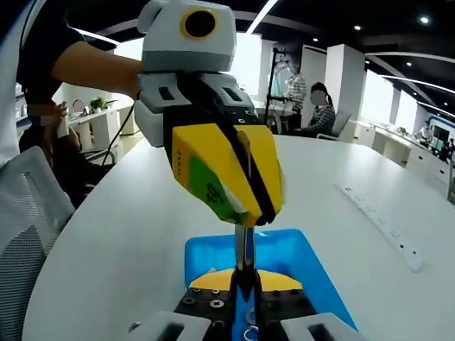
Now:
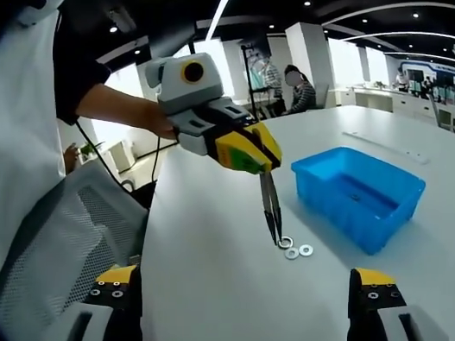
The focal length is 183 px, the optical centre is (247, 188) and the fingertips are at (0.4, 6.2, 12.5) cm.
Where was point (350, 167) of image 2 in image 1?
[297, 261]
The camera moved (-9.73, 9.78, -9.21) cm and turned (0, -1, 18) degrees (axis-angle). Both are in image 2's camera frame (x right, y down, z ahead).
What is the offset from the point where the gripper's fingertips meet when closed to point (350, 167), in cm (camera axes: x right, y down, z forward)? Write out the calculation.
Match in image 1: (297, 261)
Lens distortion: too large to triangulate
Depth by eye: about 27.8 cm
Right of the camera: about 17.9 cm
Down from the camera: about -3.7 cm
From the fingertips = (right, down, depth) - fingertips = (17.9, -3.7, 27.8) - (0.4, 6.2, 12.5) = (17.5, -9.9, 15.3) cm
Would closing now pinch that exact spot? no
